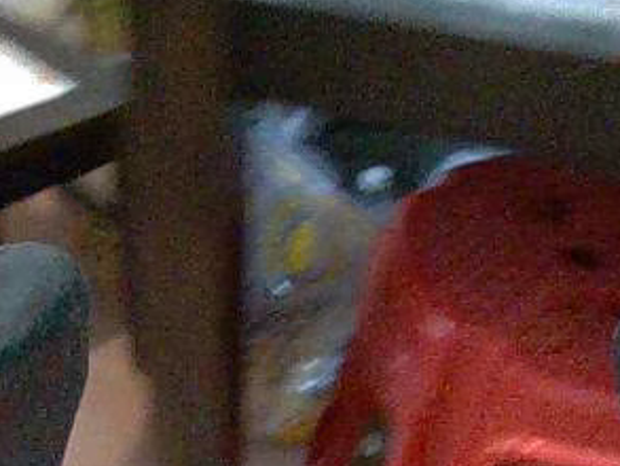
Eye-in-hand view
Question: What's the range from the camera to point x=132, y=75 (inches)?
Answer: 19.2 inches, roughly.

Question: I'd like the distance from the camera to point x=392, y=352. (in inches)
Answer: Approximately 24.7 inches.

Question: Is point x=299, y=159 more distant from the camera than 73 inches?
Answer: No.

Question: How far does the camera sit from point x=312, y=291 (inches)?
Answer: Its depth is about 36.8 inches.

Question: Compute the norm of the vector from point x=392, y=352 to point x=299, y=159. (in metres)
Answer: About 0.353 metres apart.

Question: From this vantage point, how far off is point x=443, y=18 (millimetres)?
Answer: About 378 millimetres.

